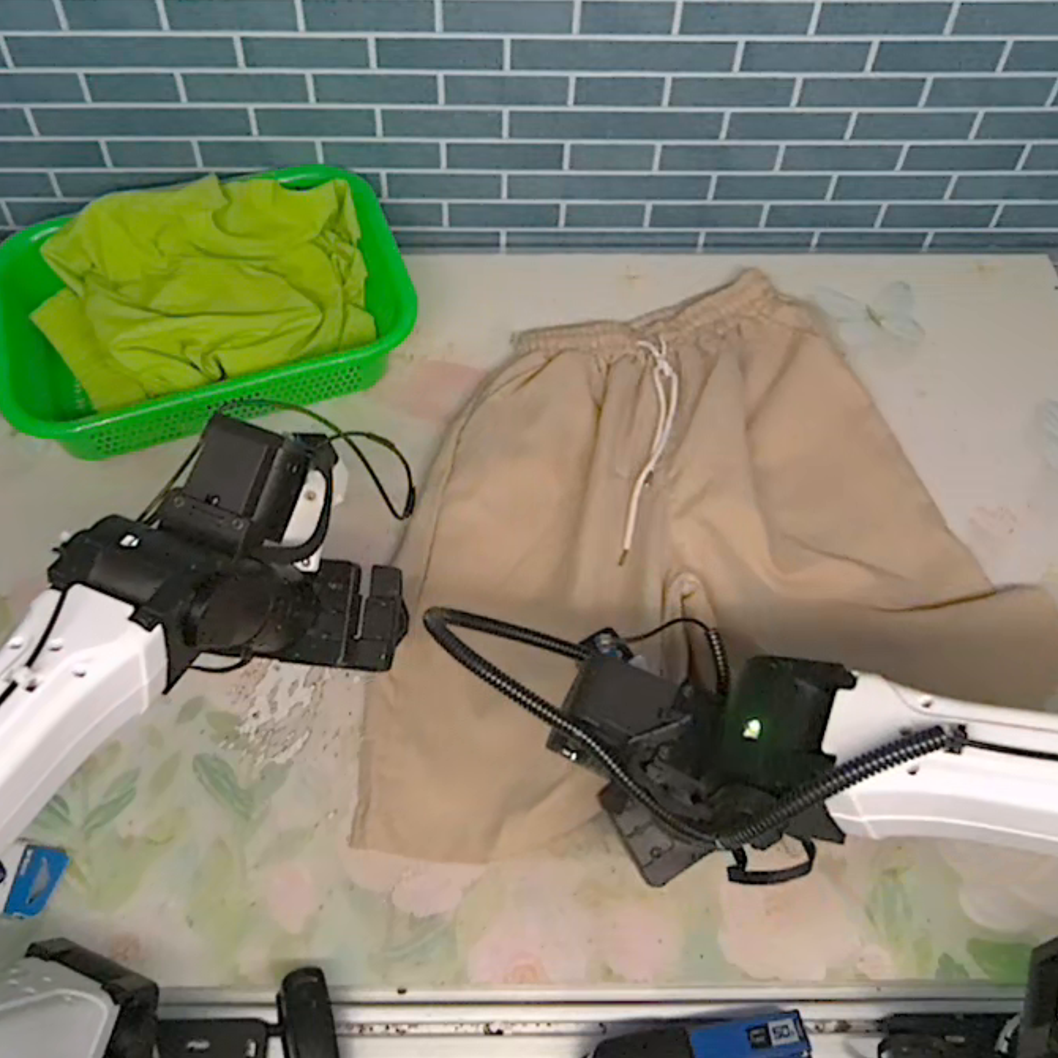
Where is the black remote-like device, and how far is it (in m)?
(308, 1028), 0.750 m
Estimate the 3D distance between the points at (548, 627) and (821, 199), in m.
0.682
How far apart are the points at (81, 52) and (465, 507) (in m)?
0.560
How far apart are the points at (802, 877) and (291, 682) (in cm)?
45.7
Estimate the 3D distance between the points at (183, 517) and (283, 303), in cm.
50.6
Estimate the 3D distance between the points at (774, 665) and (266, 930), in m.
0.453
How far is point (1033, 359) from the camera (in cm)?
117.4
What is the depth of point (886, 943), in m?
0.812
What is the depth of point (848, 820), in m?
0.548
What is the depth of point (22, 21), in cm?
106.7
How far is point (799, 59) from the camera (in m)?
1.097
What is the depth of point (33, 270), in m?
1.114
